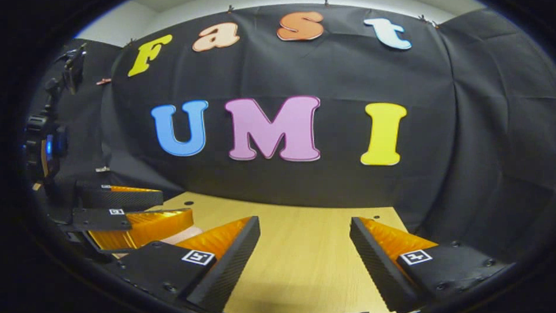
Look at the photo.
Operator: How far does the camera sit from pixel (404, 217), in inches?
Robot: 26.9 in
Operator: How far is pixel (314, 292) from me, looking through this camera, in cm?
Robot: 31.0 cm
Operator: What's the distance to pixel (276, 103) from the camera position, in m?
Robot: 0.644 m
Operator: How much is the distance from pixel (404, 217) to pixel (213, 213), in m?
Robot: 0.956 m
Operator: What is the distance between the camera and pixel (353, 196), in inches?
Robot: 27.9 in
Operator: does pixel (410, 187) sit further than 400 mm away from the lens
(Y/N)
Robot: Y
